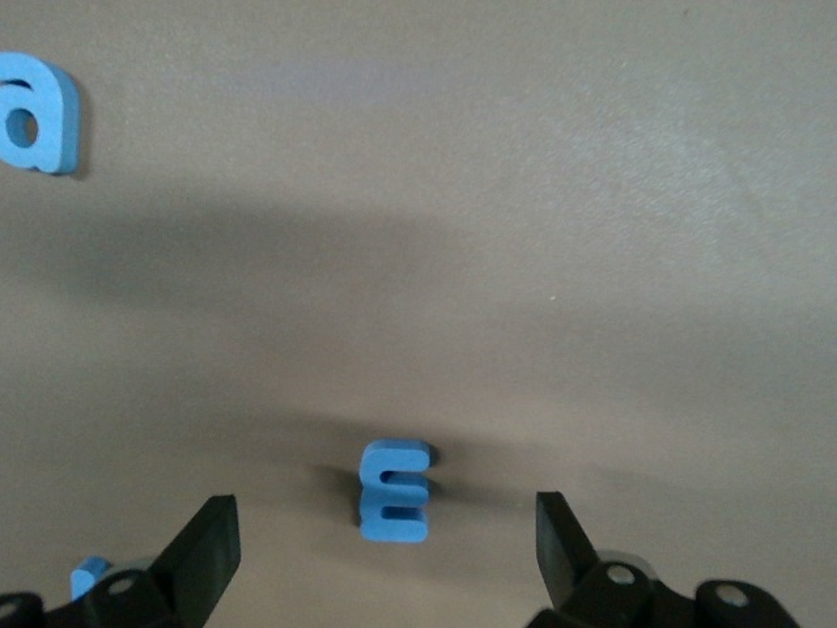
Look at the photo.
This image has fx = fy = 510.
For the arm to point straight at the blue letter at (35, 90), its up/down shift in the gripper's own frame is 5.1 in up.
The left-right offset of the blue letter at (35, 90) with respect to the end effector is 4.2 in left.
